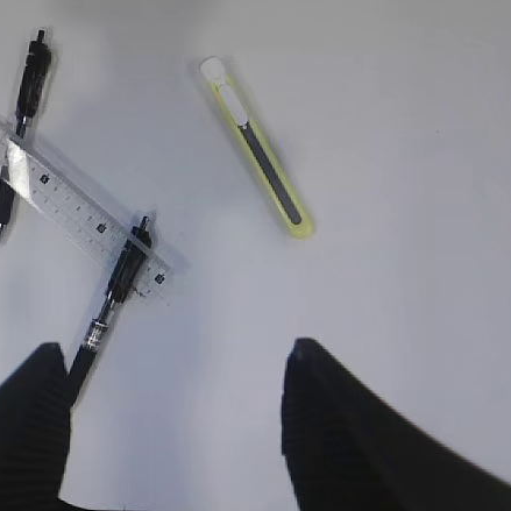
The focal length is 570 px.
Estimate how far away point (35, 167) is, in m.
0.37
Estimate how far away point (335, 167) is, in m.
0.36
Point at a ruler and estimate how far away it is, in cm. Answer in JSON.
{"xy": [38, 178], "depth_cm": 37.2}
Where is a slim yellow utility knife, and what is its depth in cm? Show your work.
Pixel: (256, 146)
Endpoints: (207, 58), (306, 236)
Apparent span = √((306 - 207)² + (236 - 58)²) = 204 px
Real span ≈ 12.9 cm
Depth = focal length × real span / apparent span = 570 × 12.9 / 204 = 36.0 cm
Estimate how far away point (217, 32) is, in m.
0.37
